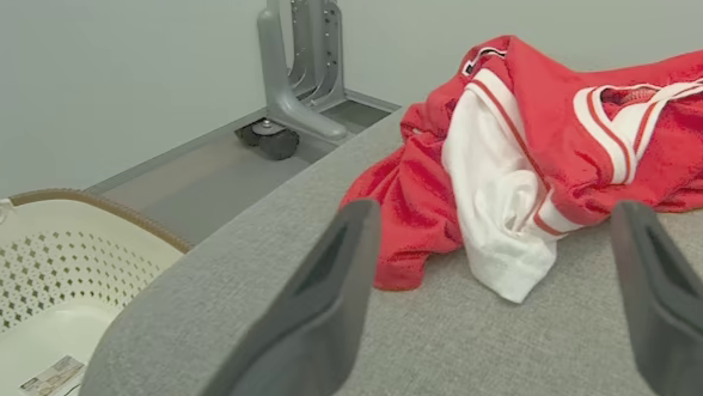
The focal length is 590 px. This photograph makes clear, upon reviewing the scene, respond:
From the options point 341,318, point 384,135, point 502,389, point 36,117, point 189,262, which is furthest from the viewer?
point 36,117

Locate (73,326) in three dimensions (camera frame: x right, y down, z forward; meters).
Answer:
(-0.331, 0.155, 0.789)

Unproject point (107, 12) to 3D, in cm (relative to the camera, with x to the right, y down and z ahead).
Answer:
(-30.7, -23.8, 81.6)

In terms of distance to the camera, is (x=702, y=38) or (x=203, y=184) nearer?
(x=702, y=38)

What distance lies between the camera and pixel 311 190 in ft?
1.24

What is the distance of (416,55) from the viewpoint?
3.410ft

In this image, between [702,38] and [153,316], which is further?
[702,38]

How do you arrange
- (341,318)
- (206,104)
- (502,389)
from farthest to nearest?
(206,104), (502,389), (341,318)

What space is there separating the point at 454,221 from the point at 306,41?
86.8cm

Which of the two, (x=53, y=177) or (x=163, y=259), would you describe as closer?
(x=163, y=259)

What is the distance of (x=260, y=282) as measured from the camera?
0.999 feet

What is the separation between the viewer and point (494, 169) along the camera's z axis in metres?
0.30

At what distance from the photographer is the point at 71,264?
0.79 metres

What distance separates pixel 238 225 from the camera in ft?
1.17

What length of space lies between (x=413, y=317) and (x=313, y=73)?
90.9 centimetres

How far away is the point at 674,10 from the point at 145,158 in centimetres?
79.5

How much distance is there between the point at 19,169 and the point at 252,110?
0.36 meters

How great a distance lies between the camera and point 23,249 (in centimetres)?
76.0

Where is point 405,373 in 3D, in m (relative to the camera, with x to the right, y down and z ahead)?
(0.023, 0.075, 0.250)

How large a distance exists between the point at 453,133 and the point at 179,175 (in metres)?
0.81

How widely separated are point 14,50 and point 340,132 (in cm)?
46.0

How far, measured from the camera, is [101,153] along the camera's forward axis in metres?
0.88

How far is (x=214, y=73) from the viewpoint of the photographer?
3.188 ft
